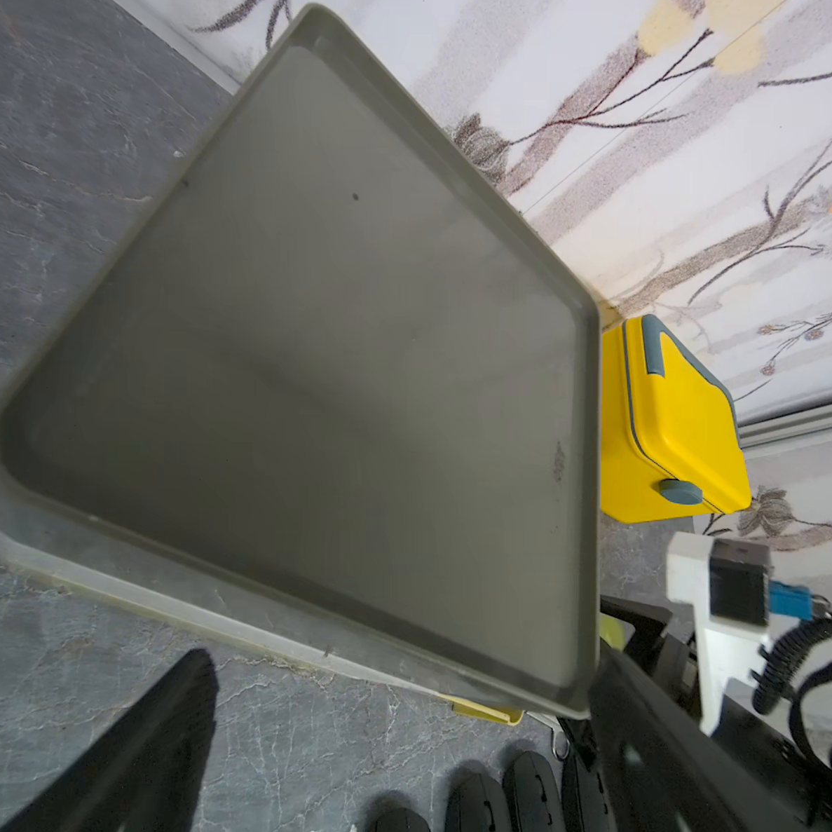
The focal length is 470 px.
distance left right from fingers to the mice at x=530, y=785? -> Right: 11.1 centimetres
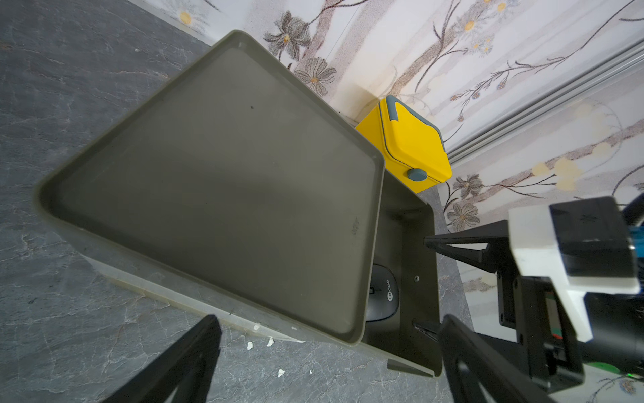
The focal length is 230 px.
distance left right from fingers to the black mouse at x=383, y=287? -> Right: 6.2 centimetres
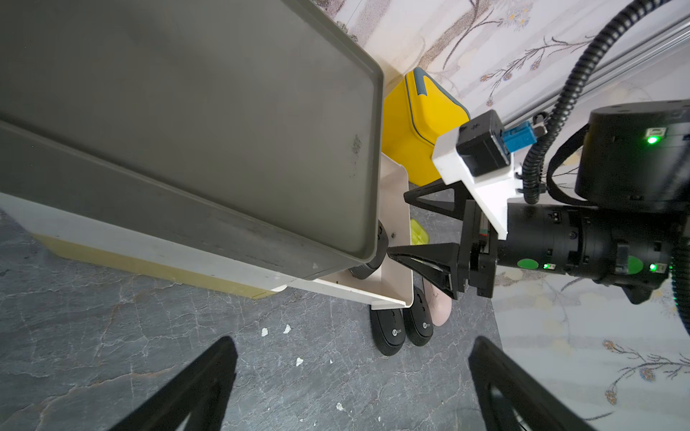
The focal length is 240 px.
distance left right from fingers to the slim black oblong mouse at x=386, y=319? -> Right: 6.0 centimetres
